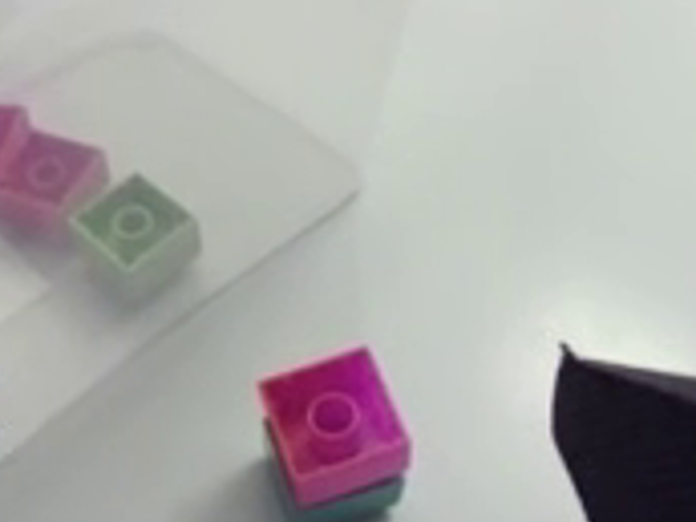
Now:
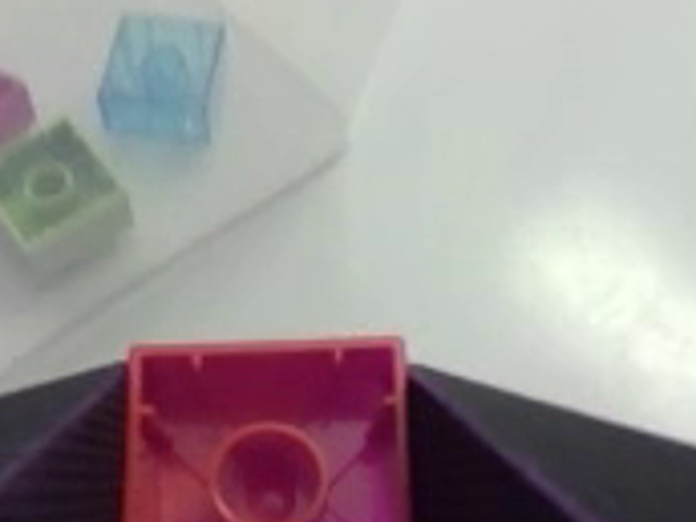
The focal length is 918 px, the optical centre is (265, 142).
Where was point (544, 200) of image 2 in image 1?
[524, 216]
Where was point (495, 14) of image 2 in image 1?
[467, 80]
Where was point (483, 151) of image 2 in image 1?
[470, 185]
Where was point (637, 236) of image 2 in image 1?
[604, 236]
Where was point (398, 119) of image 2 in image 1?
[398, 167]
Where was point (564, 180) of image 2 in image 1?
[538, 199]
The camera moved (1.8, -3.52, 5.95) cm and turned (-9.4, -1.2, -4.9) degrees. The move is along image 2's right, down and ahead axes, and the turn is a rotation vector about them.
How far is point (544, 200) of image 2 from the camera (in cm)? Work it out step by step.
In image 1: (524, 216)
Lens distortion: too large to triangulate
Depth ≈ 26.6 cm
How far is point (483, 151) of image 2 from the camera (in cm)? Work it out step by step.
In image 1: (470, 185)
Lens distortion: small
Without the rotation = (470, 185) rotated by (9.4, 1.2, 4.9) degrees = (493, 52)
Disparity in y = 52 − 151 = -99 px
Pixels from centre = 52 − 142 = -90 px
Depth = (focal length × move down − pixels from centre × move ahead) / disparity = (918 × (-3.52) − (-90) × 5.95) / (-99) = (-3231.36 − (-535.5)) / (-99) = -2695.86 / (-99) = 27.2 cm
